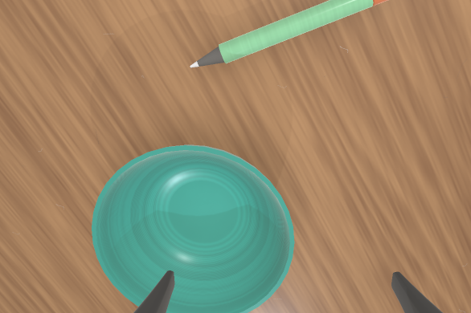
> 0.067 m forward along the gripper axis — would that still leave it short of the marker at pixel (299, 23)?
yes
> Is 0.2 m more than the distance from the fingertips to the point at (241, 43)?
yes
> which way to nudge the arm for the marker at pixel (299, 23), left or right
I'm going with right.
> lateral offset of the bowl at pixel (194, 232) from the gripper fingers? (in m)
From here, 0.061 m left.
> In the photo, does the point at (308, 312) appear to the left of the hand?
no
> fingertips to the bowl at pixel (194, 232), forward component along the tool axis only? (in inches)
5.4 in more.
